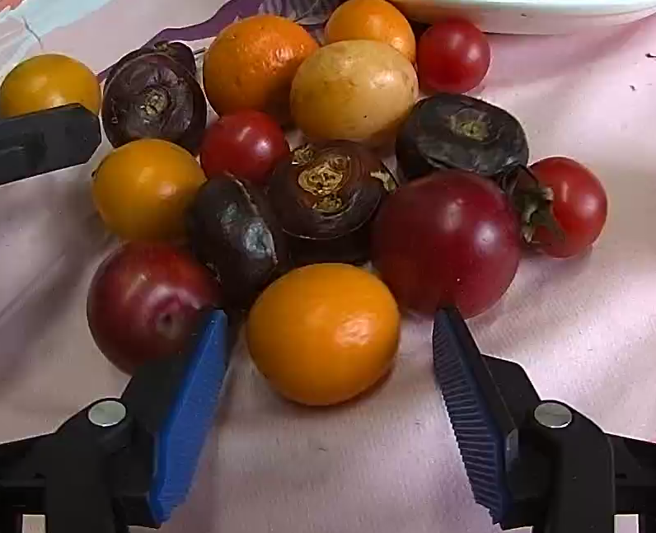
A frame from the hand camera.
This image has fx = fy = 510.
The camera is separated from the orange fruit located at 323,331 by 11.1 cm.
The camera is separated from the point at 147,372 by 9.5 cm.
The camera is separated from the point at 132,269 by 12.5 cm.
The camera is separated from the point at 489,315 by 13.7 cm.
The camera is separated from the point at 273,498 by 11.8 cm.
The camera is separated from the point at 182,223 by 14.5 cm.
